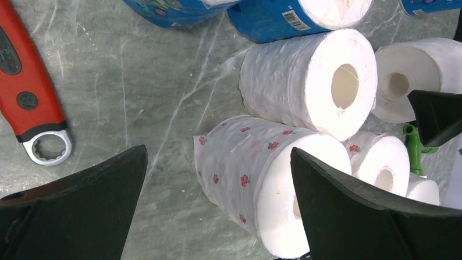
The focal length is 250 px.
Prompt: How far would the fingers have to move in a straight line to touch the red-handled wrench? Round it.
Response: Around 16 centimeters.

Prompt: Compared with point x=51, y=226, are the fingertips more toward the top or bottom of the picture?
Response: Top.

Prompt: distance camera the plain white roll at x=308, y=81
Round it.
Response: Around 20 centimeters.

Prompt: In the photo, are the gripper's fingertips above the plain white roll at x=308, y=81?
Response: No.

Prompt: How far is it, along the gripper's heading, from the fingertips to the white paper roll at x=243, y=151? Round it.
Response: Around 4 centimeters.

